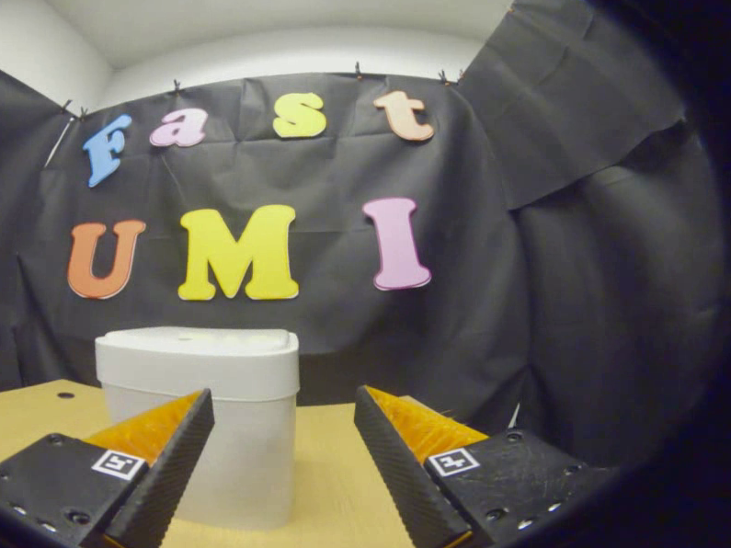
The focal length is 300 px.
1. So how far away from us is pixel column 329, row 458 in this picture?
[A] 96.1 cm
[B] 46.9 cm
B
2. From this vantage point, how far off is the bin at column 247, row 445?
[A] 21.1 cm
[B] 29.9 cm
A
3. Depth to pixel column 434, row 467, please.
[A] 5.1 cm
[B] 7.3 cm
[C] 2.6 cm
[D] 3.6 cm
B
4. How far off is pixel column 263, row 108 from whoever took this picture?
[A] 46.2 cm
[B] 13.2 cm
[C] 86.5 cm
[D] 24.7 cm
C
5. Pixel column 171, row 53 nearer to the lens than pixel column 429, row 190?
[A] Yes
[B] No
B
6. What's the depth of pixel column 345, row 417 in this frame?
[A] 68.0 cm
[B] 653.2 cm
[C] 144.5 cm
[D] 307.2 cm
A
